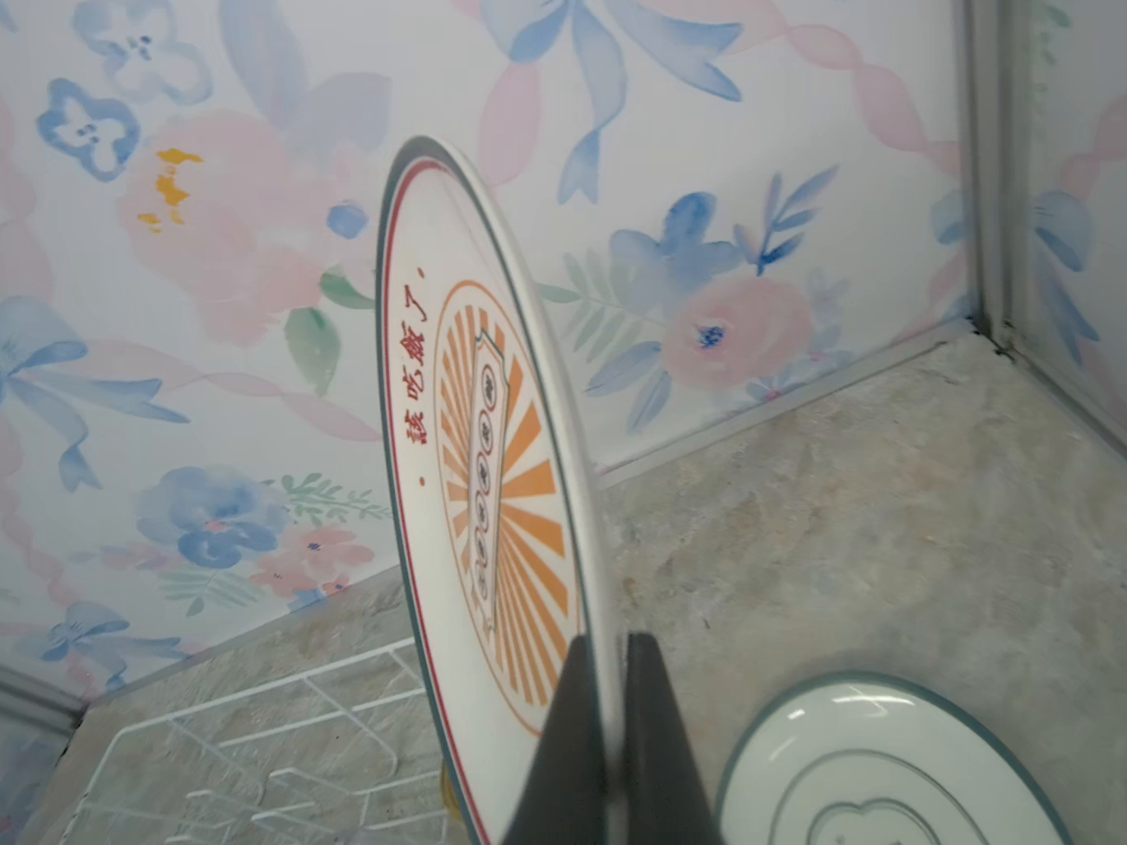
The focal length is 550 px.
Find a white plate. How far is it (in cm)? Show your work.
Position in the image: (858, 764)
Opposite edges: (730, 759), (1015, 759)
Span in pixels = 1015 − 730 = 285 px
Physical span ≈ 16.0 cm
Depth = focal length × physical span / span in pixels = 550 × 16.0 / 285 = 30.9 cm
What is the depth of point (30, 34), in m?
0.351
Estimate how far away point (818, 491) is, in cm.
47.0
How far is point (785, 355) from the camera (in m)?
0.558
